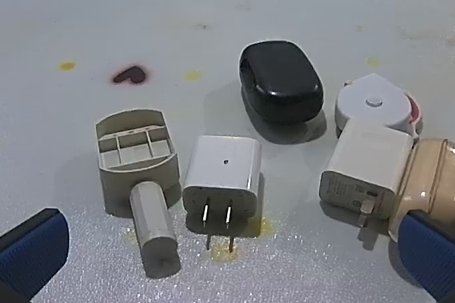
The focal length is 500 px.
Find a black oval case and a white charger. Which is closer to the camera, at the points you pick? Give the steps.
Black oval case: at (280, 81), depth ≈ 33.6 cm
White charger: at (223, 185), depth ≈ 26.8 cm
Comparison: 26.8 < 33.6
Closer: white charger
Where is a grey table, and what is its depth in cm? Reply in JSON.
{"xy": [302, 11], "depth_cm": 47.7}
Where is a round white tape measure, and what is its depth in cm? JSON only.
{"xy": [376, 104], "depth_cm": 32.2}
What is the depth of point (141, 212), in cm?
26.4
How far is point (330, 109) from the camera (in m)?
0.358
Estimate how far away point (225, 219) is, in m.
0.282
